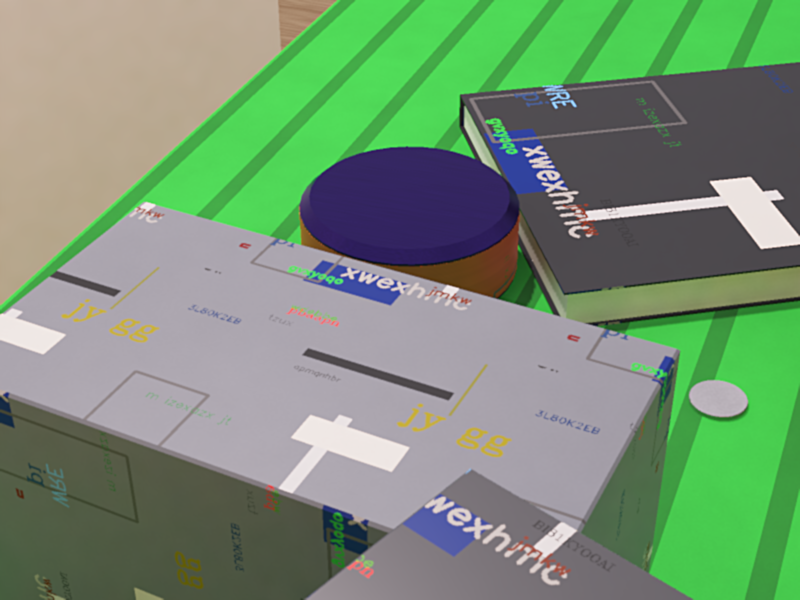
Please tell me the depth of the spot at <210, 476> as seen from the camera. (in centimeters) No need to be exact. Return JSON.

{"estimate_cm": 31}

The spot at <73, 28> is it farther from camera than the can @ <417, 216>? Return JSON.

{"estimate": true}

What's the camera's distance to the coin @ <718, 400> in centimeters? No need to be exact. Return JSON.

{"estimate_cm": 47}

